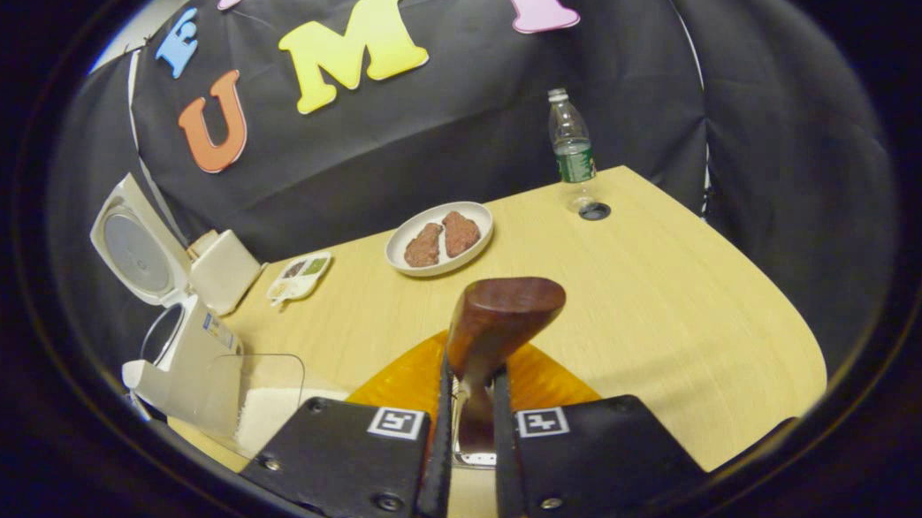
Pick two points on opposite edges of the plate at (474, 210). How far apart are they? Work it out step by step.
Real size ≈ 20.0 cm
Edges: (385, 255), (492, 224)
Size in pixels = sqrt((492 - 385)^2 + (255 - 224)^2) = 111 px
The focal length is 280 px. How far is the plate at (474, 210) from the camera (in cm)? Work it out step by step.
Depth = focal length * real size / size in pixels = 280 * 20.0 / 111 = 50.5 cm
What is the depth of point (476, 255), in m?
0.435
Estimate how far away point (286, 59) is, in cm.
51.1
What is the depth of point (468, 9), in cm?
48.8
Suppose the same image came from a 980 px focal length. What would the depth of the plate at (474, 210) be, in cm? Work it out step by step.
Depth = focal length * real size / size in pixels = 980 * 20.0 / 111 = 176.6 cm
